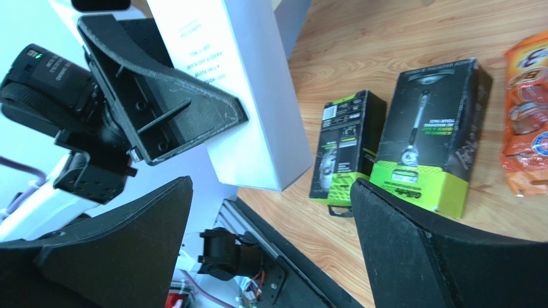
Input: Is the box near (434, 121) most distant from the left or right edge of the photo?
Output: left
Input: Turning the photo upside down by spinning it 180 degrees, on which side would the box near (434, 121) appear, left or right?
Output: left
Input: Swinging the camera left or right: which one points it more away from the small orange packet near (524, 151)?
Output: left
